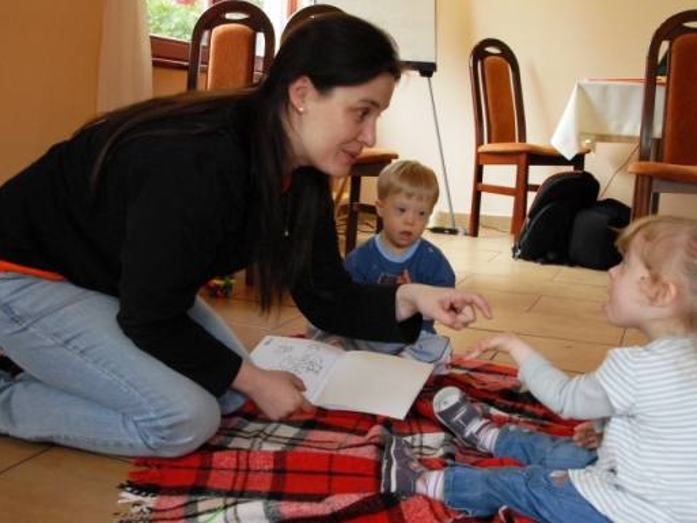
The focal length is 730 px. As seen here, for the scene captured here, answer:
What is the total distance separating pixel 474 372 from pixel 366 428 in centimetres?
46

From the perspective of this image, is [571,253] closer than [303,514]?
No

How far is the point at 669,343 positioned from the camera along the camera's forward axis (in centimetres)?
92

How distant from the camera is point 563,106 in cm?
420

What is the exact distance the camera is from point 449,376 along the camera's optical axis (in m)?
1.60

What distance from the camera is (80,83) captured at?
2336mm

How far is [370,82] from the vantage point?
1.08 metres

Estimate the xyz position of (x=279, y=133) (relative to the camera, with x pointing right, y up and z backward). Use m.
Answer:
(-0.10, 0.19, -1.11)

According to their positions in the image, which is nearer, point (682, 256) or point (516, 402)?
point (682, 256)

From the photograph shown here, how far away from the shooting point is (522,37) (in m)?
4.25

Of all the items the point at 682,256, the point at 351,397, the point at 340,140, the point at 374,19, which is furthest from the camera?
the point at 374,19

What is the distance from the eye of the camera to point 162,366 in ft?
3.74

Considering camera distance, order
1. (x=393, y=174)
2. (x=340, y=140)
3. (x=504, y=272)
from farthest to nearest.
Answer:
(x=504, y=272), (x=393, y=174), (x=340, y=140)

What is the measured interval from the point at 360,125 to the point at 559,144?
7.81 ft

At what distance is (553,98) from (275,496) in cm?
365

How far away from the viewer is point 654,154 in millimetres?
3596

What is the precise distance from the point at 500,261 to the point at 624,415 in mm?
2449

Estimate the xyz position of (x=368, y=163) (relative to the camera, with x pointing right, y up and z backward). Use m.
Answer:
(0.08, 0.37, -2.76)

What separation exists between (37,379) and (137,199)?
0.45m

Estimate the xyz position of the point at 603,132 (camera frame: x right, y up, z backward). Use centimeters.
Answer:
(109, 55, -315)

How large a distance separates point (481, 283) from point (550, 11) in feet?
6.90

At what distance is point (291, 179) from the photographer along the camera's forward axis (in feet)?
4.05

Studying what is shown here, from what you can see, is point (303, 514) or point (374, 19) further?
point (374, 19)
